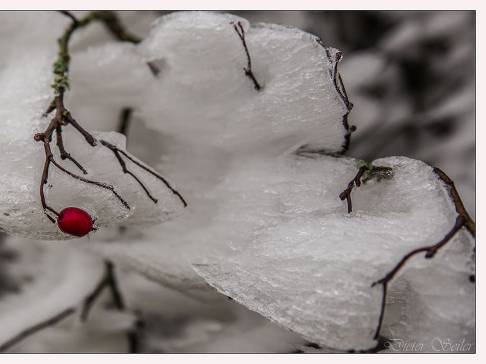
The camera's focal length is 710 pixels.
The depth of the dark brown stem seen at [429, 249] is 0.213 m.
